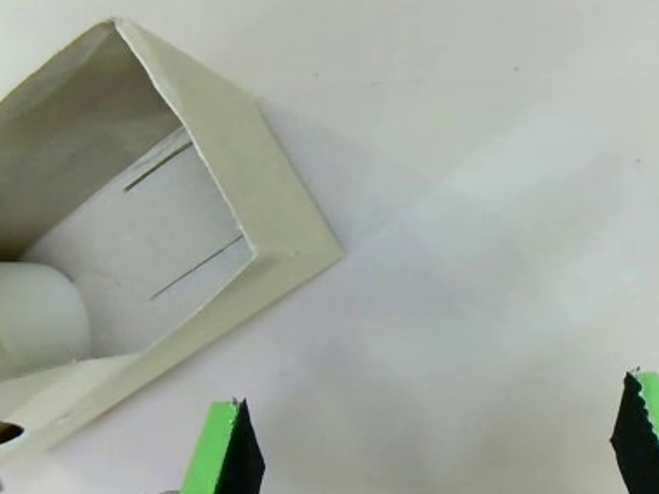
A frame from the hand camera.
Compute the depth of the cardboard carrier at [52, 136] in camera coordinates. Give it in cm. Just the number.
21.2

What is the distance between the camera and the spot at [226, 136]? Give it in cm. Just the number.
18.7

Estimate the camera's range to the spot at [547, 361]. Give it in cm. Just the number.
22.1

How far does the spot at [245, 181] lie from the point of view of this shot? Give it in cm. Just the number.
18.0

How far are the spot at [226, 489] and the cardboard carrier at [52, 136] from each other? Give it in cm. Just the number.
15.6

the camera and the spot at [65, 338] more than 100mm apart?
Yes.

